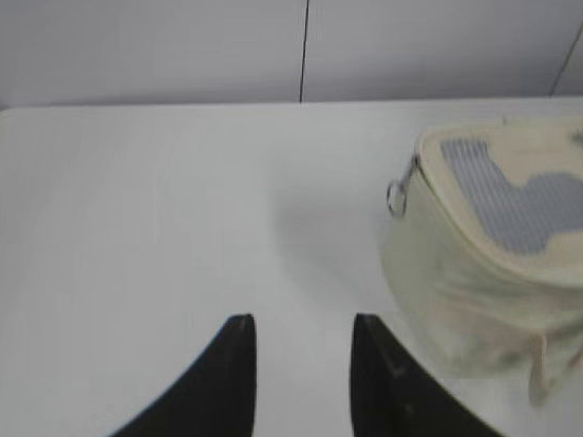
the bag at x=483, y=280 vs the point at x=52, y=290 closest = the bag at x=483, y=280
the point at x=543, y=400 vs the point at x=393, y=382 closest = the point at x=393, y=382
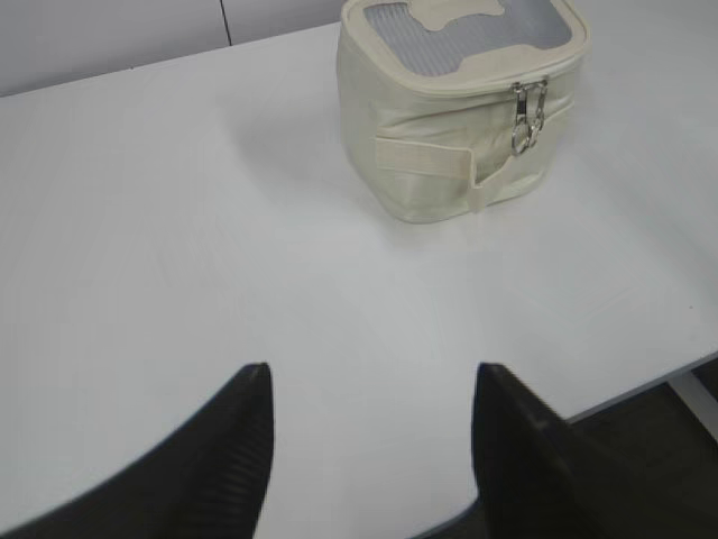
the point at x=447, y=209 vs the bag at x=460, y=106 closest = the bag at x=460, y=106
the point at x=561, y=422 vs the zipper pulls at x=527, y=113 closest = the point at x=561, y=422
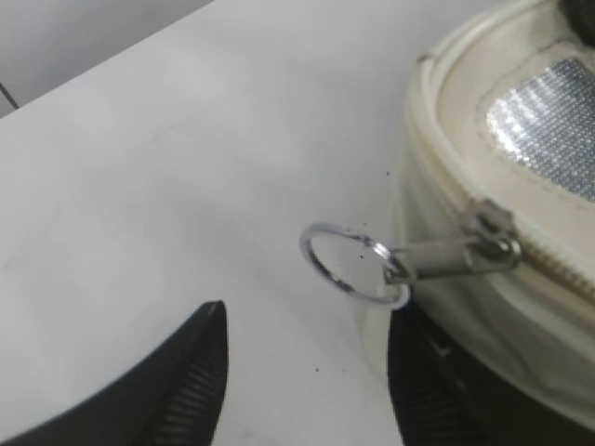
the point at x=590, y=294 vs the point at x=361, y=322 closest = the point at x=590, y=294
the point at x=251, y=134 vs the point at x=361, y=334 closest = the point at x=361, y=334
